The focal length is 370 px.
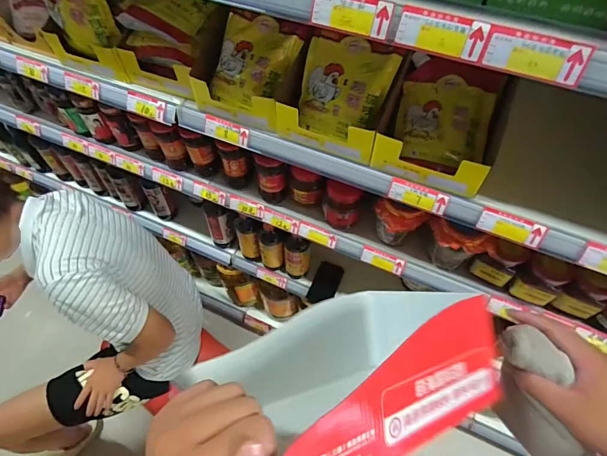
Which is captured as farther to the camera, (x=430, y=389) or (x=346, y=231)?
(x=346, y=231)

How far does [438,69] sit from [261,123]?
295mm

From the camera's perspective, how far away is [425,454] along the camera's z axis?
1393 mm

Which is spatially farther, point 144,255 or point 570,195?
point 144,255

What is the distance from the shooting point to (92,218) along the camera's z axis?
91.0 cm

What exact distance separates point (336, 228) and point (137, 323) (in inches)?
19.91

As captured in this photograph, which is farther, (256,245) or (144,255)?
(256,245)

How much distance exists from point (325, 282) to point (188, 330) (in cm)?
43.2

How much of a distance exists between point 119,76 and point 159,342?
59.8 cm

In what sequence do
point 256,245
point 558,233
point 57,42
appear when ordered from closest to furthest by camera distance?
point 558,233 < point 57,42 < point 256,245

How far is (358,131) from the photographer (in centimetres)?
55.7

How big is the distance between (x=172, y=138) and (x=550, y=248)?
0.749m

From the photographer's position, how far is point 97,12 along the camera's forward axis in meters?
0.645

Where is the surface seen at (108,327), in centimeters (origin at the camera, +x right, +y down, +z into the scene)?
(-43.8, 22.5, 83.6)

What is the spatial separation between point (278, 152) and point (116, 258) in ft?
1.593

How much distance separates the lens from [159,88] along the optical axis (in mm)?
696

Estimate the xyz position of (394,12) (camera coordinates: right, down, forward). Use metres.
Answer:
(0.094, -0.223, 0.384)

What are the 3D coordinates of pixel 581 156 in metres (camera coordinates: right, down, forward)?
(0.415, -0.106, 0.555)

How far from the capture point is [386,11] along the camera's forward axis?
38.6 centimetres

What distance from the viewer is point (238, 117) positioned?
25.06 inches

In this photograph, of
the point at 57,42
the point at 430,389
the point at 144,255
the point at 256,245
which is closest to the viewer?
the point at 430,389

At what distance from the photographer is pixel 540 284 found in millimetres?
670

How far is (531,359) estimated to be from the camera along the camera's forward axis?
1.276 feet
